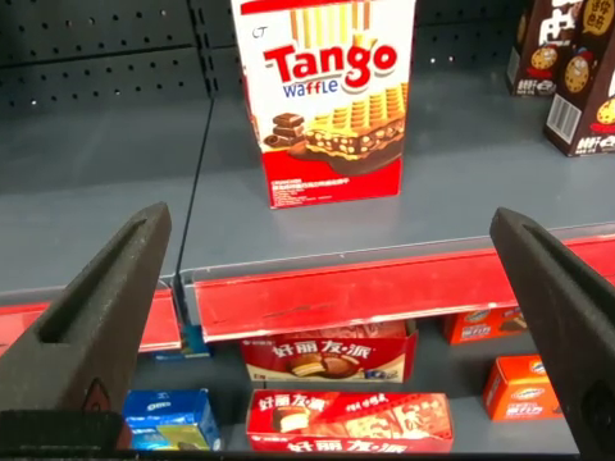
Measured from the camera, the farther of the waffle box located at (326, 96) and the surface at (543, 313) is the waffle box located at (326, 96).
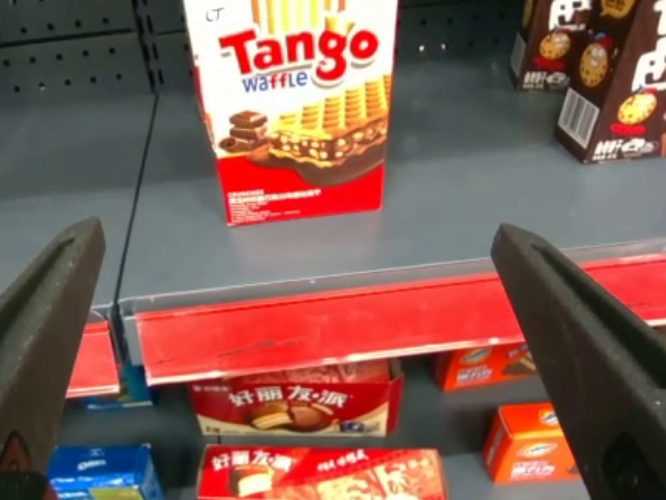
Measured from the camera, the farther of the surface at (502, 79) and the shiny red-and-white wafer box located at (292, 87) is the surface at (502, 79).
